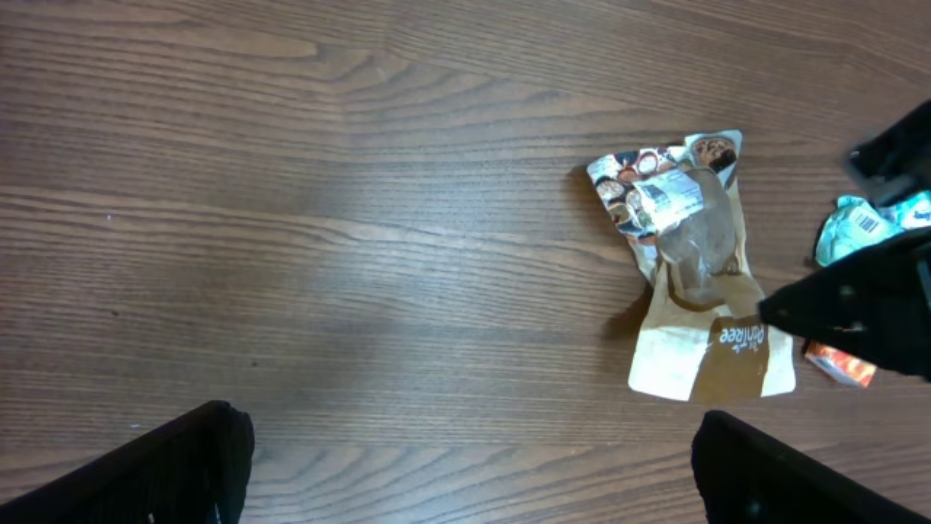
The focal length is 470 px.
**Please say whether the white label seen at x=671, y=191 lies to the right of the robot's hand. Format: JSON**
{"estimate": true}

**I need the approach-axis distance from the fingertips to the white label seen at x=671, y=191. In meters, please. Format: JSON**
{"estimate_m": 0.300}

